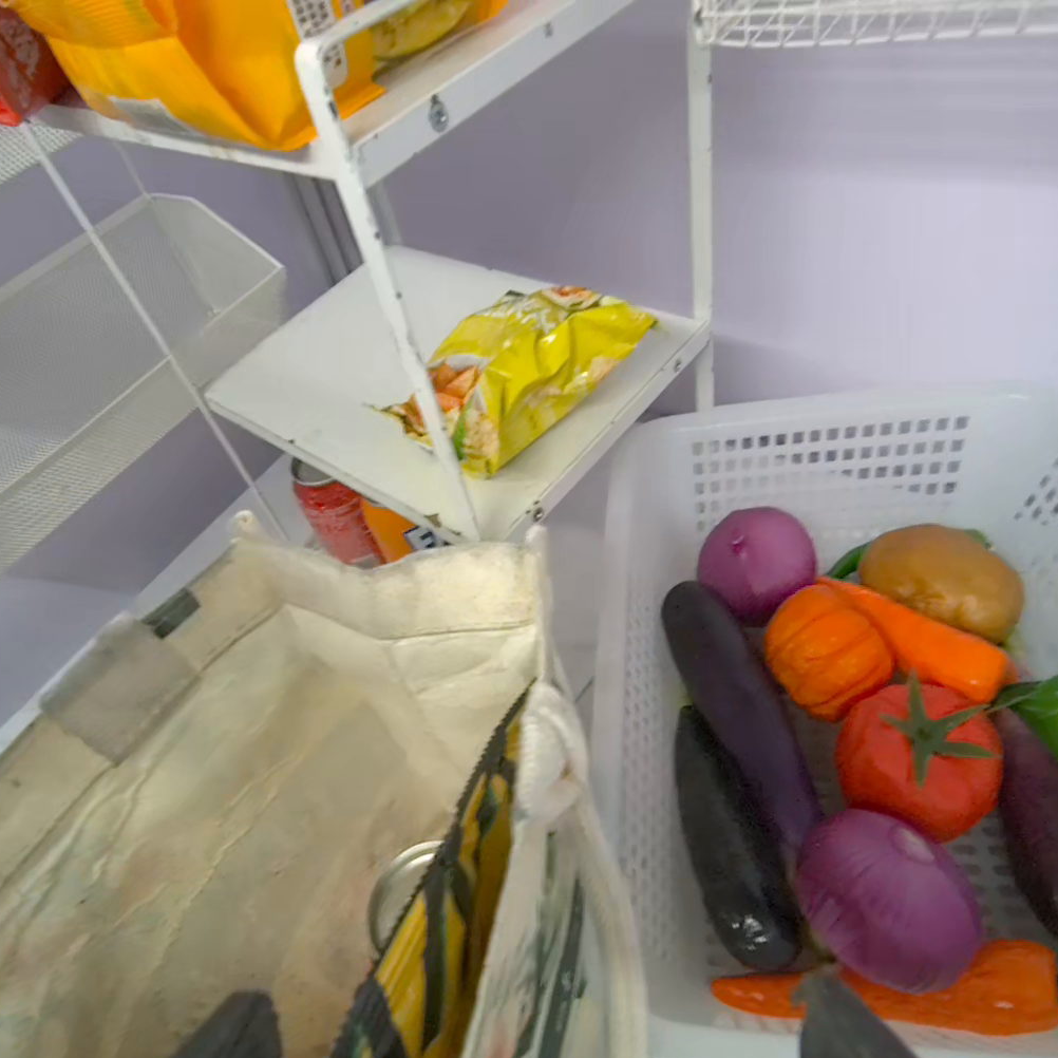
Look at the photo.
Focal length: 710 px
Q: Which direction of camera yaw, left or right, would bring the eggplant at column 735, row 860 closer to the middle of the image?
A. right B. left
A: A
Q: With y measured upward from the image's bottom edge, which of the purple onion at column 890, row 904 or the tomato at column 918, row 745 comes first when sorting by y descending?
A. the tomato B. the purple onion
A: A
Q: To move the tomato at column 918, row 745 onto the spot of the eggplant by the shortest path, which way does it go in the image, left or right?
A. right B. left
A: B
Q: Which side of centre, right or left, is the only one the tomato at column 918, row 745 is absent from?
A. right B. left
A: B
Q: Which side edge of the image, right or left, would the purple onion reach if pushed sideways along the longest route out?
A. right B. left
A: B
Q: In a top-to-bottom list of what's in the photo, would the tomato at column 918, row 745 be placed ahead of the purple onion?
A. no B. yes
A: B
